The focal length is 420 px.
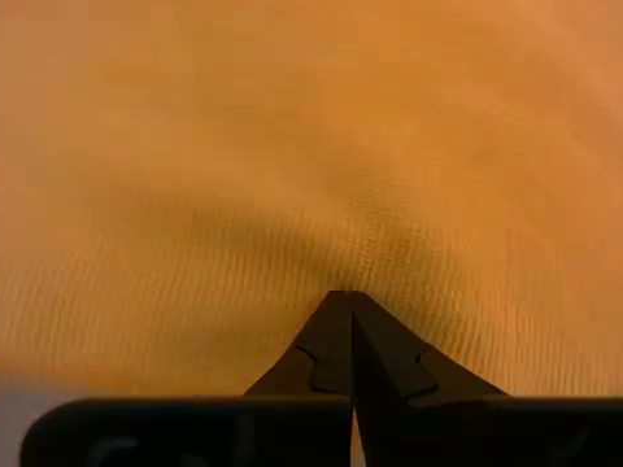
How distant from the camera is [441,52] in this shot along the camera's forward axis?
0.121 metres

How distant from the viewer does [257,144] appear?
0.371 feet

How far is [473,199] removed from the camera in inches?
4.53

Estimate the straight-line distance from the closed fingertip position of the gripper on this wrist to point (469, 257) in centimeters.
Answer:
3.3

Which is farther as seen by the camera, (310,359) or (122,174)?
(122,174)

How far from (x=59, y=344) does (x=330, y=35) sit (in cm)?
10.7

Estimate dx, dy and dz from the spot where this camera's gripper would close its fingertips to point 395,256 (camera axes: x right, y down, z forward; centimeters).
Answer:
(1.1, -1.3, 0.1)

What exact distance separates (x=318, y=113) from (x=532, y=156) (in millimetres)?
62

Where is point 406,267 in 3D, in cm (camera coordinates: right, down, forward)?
(2.5, 0.9, 10.9)

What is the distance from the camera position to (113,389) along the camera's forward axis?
0.328ft

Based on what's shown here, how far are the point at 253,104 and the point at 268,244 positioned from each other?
0.039m

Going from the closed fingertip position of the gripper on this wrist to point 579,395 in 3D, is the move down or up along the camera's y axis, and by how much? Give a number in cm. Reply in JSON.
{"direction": "down", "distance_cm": 2.2}

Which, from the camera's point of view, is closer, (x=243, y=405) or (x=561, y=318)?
(x=243, y=405)

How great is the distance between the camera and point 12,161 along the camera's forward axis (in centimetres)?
10.6

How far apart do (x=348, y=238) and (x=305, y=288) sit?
0.017 metres

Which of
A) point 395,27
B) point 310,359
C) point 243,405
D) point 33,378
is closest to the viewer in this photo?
point 243,405

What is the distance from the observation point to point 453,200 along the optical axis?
4.49 inches

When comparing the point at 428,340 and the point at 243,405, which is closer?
the point at 243,405

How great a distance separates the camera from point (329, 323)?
0.085m

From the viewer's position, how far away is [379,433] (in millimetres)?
75

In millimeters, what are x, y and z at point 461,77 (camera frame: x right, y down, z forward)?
(43, -45, 121)

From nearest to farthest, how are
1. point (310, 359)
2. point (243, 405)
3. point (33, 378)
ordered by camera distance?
point (243, 405) → point (310, 359) → point (33, 378)

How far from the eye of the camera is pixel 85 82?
0.111m

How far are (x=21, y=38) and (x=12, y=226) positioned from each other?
50 millimetres

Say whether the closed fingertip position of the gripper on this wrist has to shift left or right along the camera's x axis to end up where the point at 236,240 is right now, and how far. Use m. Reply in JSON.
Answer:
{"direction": "left", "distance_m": 0.030}

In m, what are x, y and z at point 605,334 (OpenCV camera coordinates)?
(0.077, 0.026, 0.109)

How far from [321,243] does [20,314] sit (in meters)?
0.075
